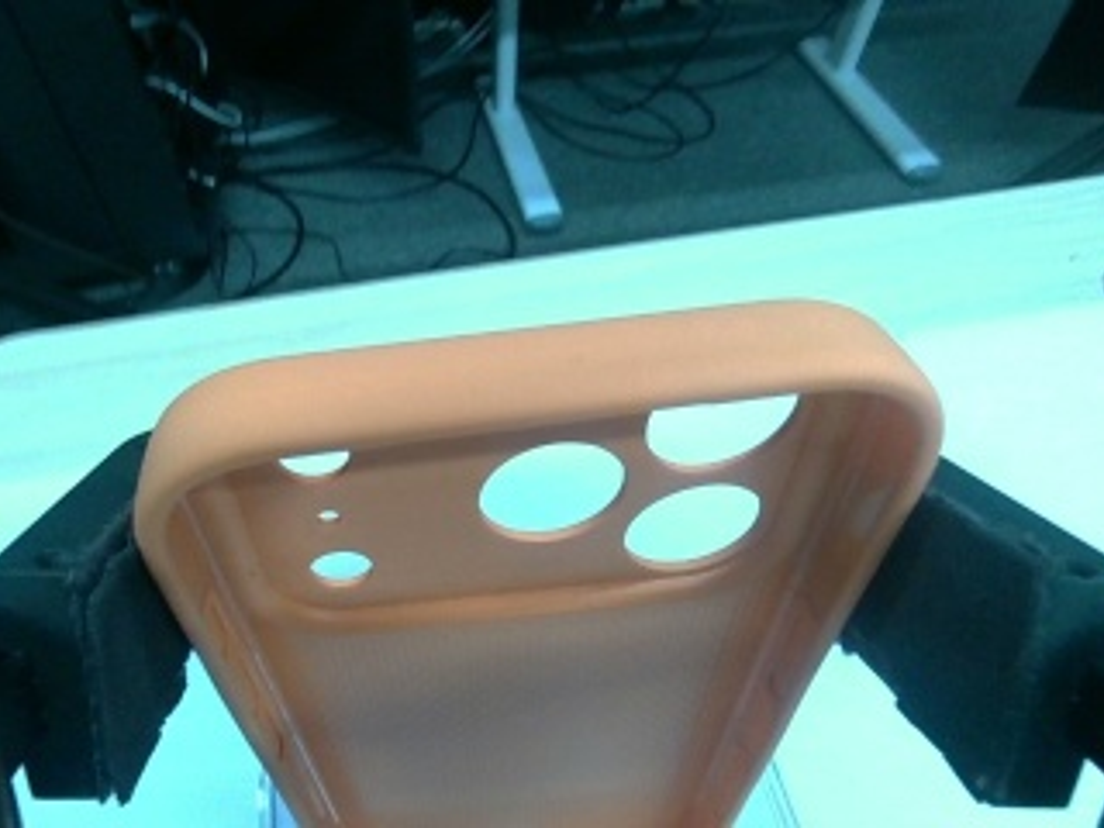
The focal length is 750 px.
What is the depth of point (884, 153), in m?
1.427
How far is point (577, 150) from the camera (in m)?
1.488
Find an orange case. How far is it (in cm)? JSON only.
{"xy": [536, 681], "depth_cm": 9.4}
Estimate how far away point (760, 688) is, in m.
0.096
